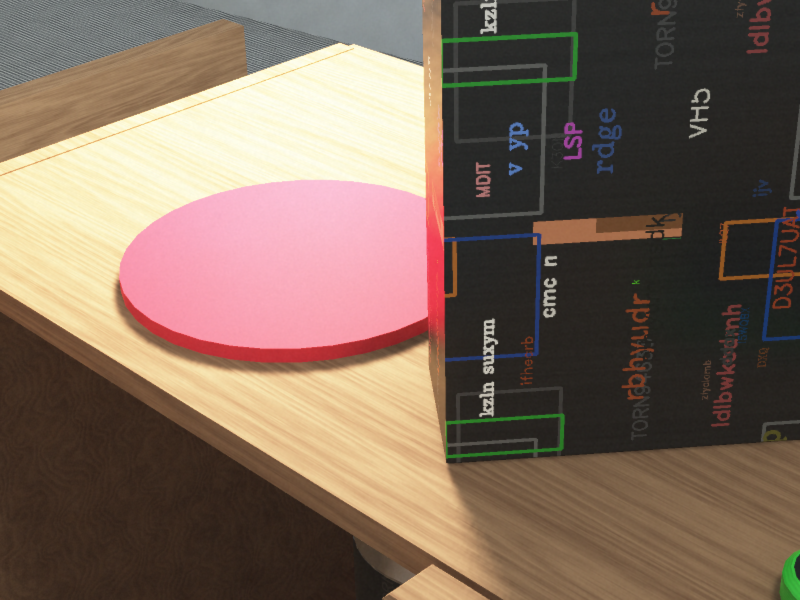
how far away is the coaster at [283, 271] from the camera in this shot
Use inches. 15.5 inches
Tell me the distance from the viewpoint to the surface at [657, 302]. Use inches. 12.1 inches
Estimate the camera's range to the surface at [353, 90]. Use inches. 20.3 inches
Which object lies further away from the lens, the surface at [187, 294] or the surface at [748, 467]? the surface at [187, 294]
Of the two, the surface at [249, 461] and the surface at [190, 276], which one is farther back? the surface at [190, 276]
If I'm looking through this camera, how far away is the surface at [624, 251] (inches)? 11.8 inches
